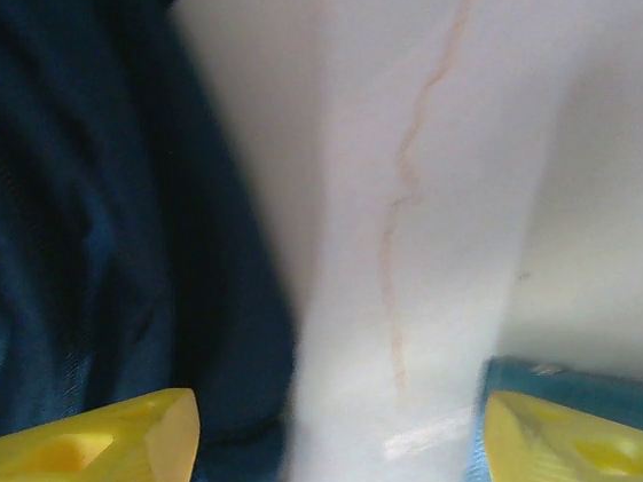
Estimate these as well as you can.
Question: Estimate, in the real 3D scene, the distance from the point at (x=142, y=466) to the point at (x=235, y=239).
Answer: Straight line: 0.082 metres.

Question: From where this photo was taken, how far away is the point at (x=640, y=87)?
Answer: Estimated at 0.104 metres.

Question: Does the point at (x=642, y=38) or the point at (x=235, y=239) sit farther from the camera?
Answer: It's the point at (x=235, y=239).

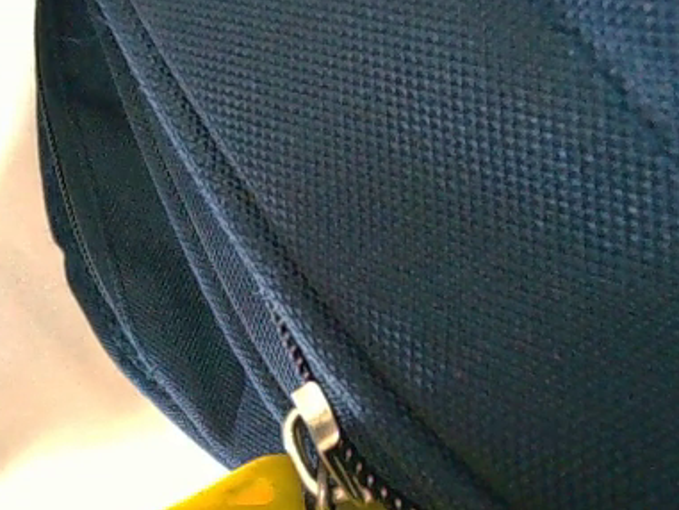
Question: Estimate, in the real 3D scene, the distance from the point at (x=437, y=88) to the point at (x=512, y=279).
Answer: Straight line: 0.022 metres.

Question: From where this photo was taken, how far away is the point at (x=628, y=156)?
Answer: Estimated at 0.070 metres.

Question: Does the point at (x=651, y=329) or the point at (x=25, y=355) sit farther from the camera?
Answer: It's the point at (x=25, y=355).

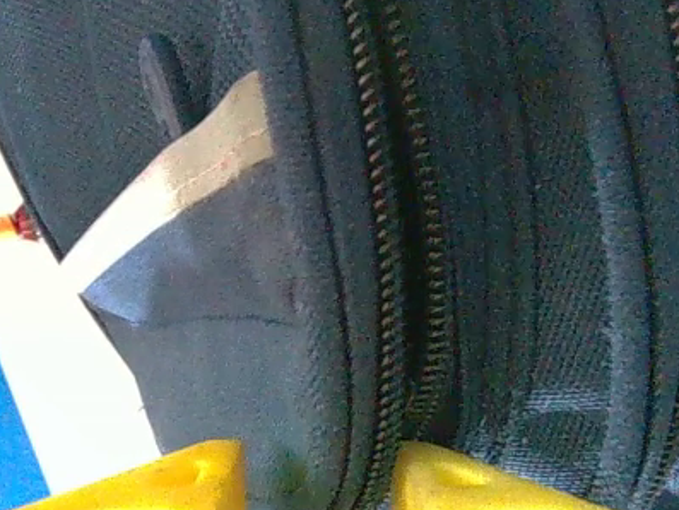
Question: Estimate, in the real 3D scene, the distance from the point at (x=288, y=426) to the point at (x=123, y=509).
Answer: Straight line: 0.030 metres.

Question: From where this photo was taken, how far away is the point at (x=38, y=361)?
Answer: Estimated at 0.702 metres.

